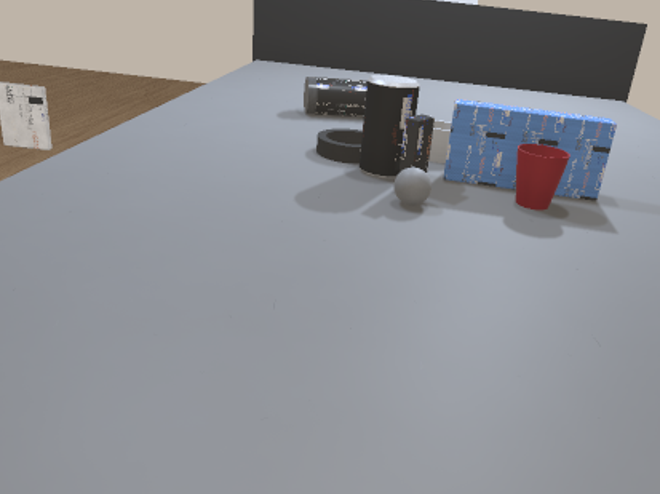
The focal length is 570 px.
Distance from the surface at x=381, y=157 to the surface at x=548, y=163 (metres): 0.203
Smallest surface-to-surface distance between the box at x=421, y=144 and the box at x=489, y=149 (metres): 0.043
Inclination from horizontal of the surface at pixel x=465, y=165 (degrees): 90
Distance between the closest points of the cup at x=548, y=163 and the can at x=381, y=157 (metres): 0.132
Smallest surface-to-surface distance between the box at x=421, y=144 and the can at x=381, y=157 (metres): 0.015
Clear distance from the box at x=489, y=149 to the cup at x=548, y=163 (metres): 0.018
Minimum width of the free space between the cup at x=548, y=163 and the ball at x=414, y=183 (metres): 0.111
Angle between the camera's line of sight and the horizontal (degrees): 25
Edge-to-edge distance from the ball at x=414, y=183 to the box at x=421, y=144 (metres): 0.019
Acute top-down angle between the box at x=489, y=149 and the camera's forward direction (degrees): 80
